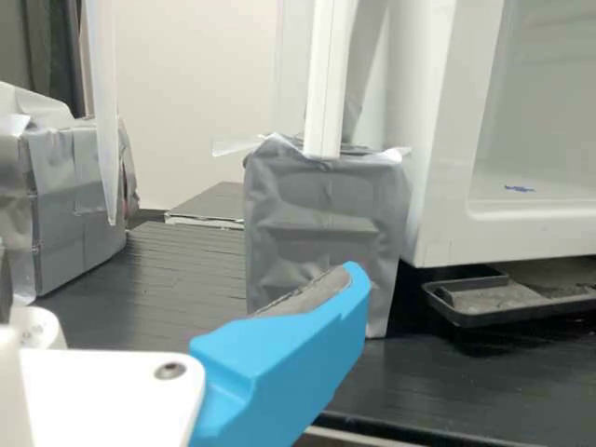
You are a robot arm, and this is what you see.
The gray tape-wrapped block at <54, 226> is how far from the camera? 11.3 inches
